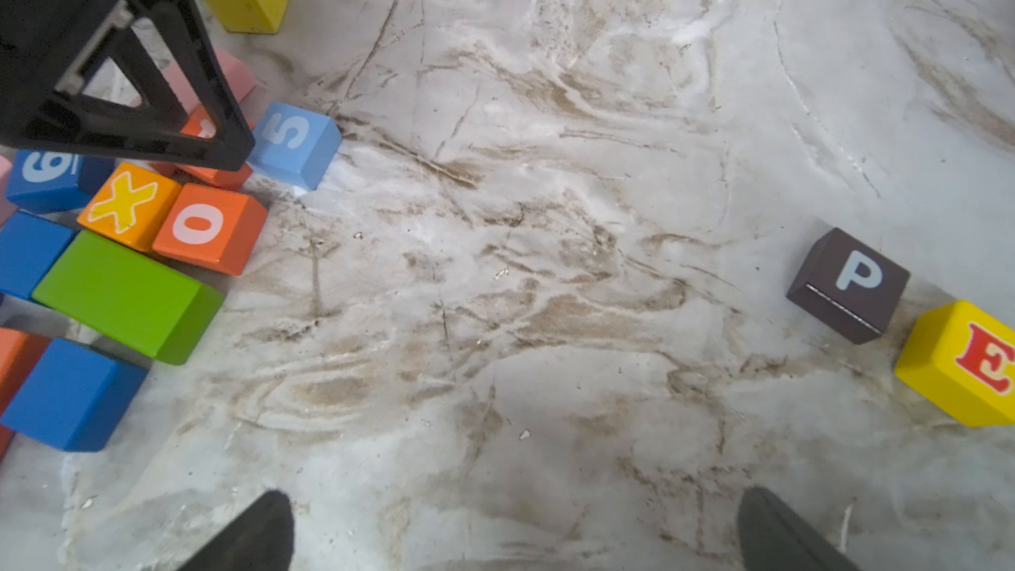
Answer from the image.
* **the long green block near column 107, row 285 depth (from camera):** 17.3 cm
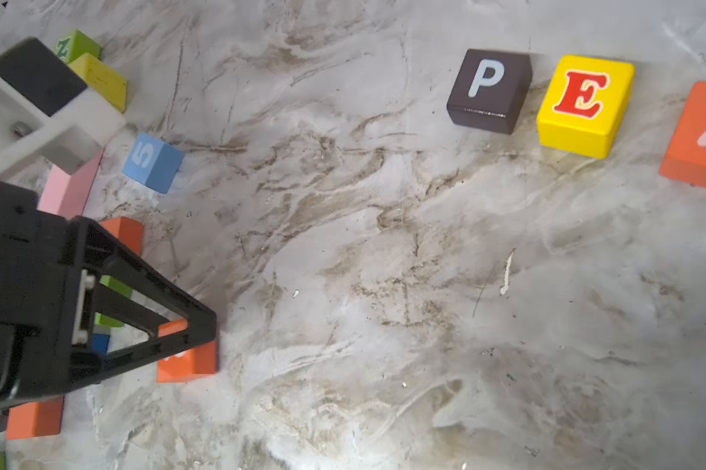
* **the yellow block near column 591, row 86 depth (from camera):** 15.8 cm
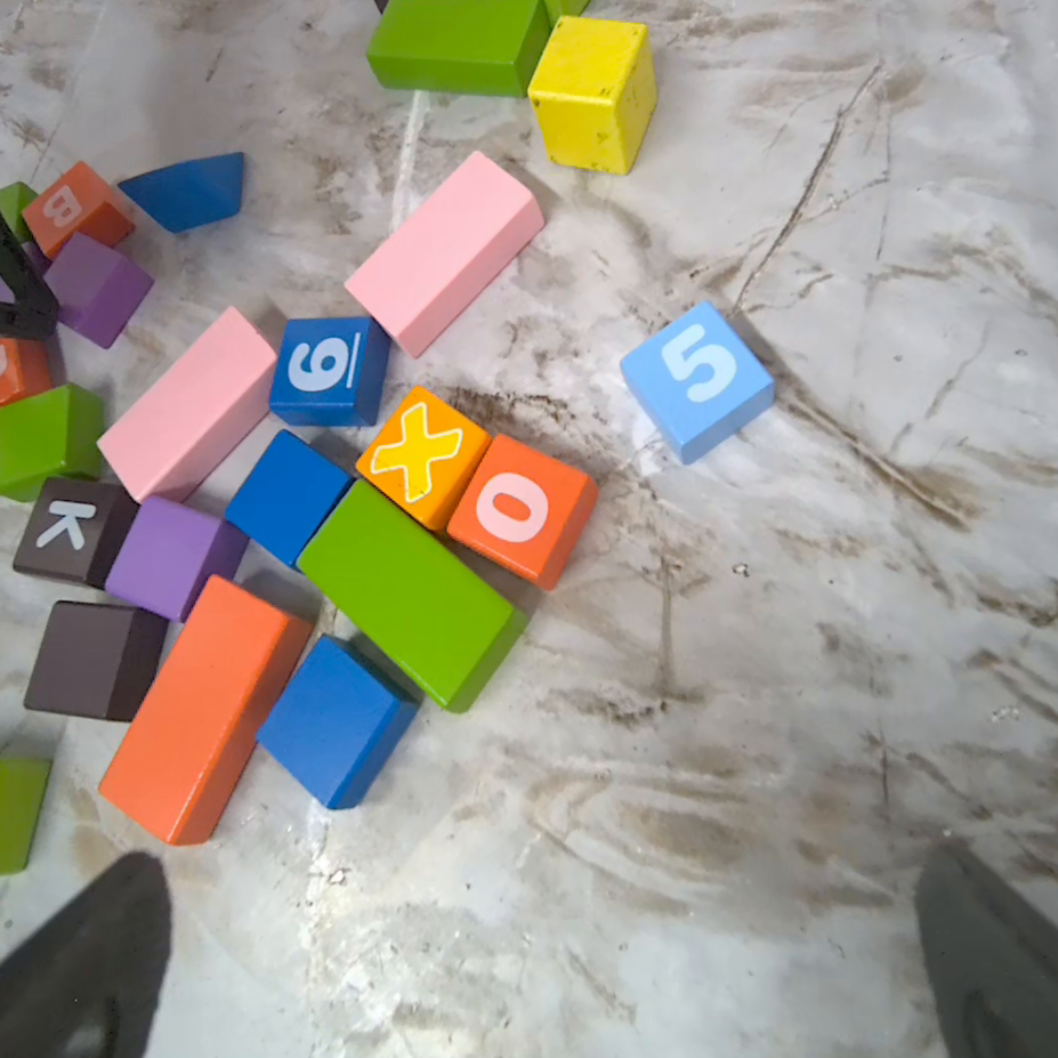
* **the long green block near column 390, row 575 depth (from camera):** 20.3 cm
